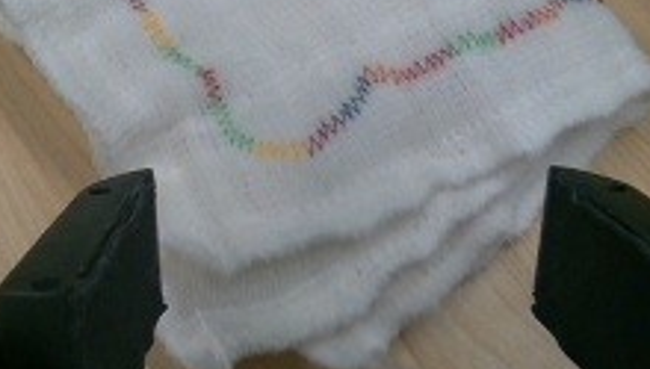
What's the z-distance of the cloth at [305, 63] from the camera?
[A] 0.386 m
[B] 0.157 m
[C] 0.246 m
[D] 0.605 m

[B] 0.157 m

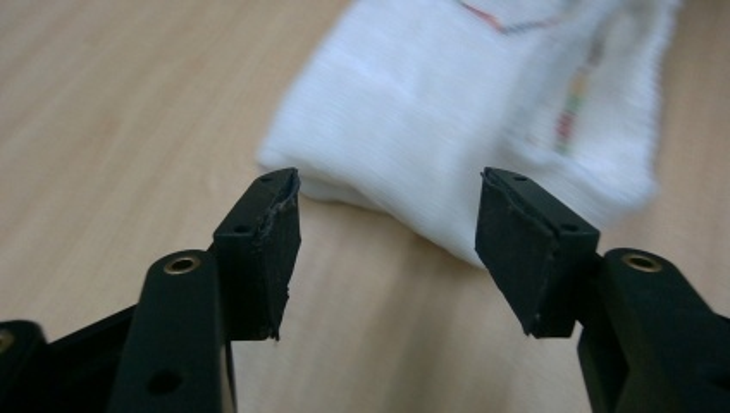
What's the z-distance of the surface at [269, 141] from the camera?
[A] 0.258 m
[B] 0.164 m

[B] 0.164 m

